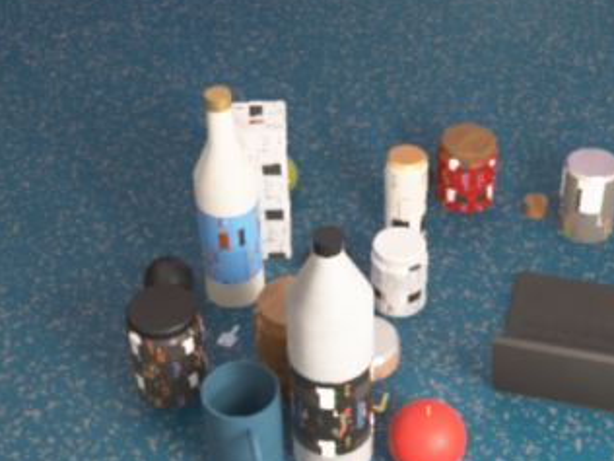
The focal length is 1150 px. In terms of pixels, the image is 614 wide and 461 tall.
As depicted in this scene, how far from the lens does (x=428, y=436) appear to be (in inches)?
47.97

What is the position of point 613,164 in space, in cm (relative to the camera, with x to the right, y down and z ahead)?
(39.9, -8.6, 150.5)

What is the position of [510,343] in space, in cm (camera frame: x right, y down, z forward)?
(20.6, 11.4, 117.4)

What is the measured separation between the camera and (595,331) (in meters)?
1.409

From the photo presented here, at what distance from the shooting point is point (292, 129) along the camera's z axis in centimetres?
178.0

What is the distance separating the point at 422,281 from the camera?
4.691ft

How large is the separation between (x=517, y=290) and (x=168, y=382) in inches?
18.21

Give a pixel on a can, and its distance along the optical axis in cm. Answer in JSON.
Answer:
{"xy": [407, 189], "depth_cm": 149.6}

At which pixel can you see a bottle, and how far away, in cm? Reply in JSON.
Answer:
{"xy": [331, 360], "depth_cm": 114.6}

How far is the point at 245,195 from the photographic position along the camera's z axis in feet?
4.507

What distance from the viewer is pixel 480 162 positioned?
5.103ft

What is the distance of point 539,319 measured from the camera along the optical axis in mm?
1428

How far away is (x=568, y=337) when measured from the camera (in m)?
1.402
